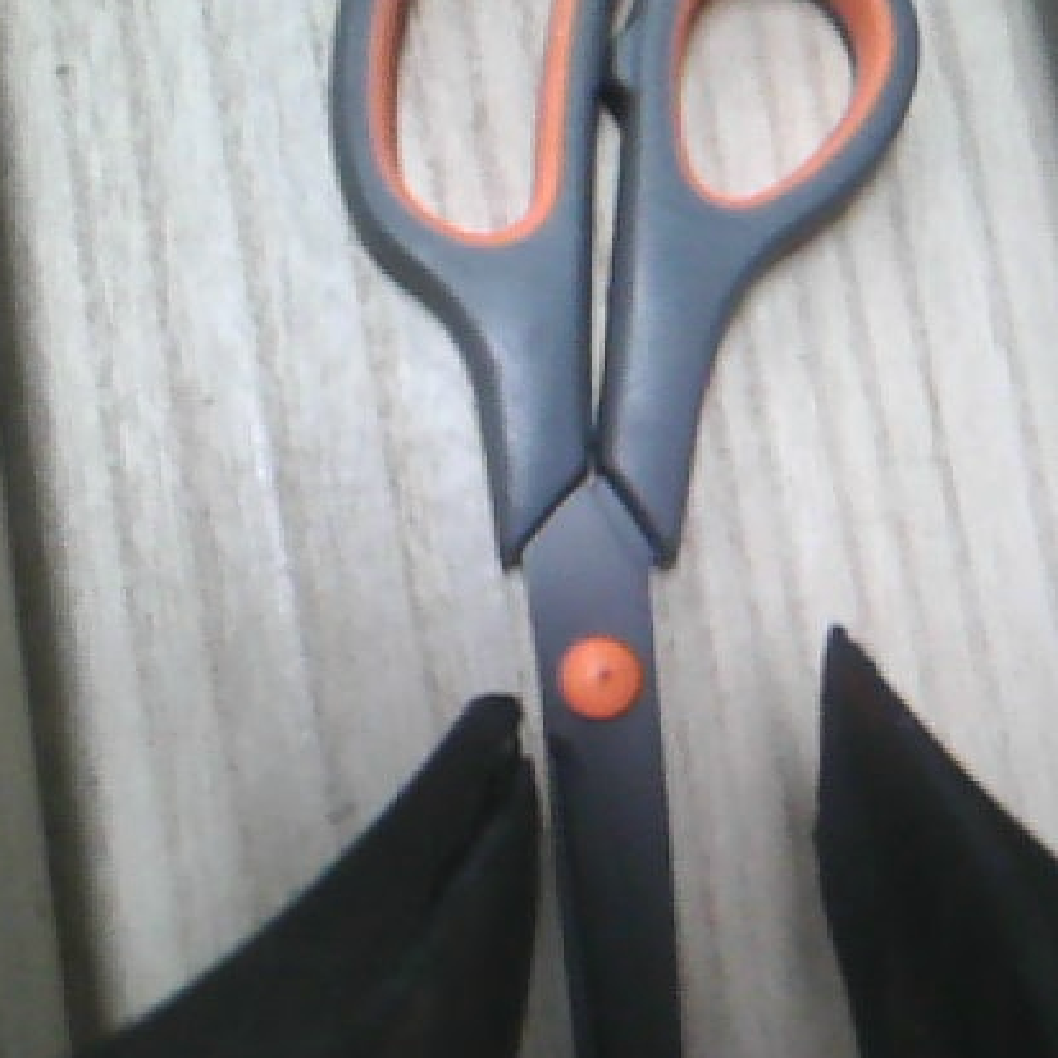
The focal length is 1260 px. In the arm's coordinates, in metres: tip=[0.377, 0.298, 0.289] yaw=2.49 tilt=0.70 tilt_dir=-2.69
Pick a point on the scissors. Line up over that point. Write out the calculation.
Scissors: pixel (585, 480)
Going straight down, the gripper lands at: (579, 780)
Error right in the picture ≈ 0.001 m
Error up in the picture ≈ 0.036 m
Picture right, in the arm's axes = (cos(yaw), sin(yaw)) = (cos(2.49), sin(2.49)) = (-0.795, 0.606)
Picture up, in the arm's axes = (-sin(yaw), cos(yaw)) = (-0.606, -0.795)
Move = error right · picture right + error up · picture up = 0.001 · (-0.795, 0.606) + 0.036 · (-0.606, -0.795) = (-0.023, -0.028) m
New position = tip + move = (0.377, 0.298) + (-0.023, -0.028) = (0.354, 0.270) m
Length of the move = √((-0.023)² + (-0.028)²) = 0.036 m
Lined up before moving (within 0.02 m)? 0.036 ≥ 0.02, so no
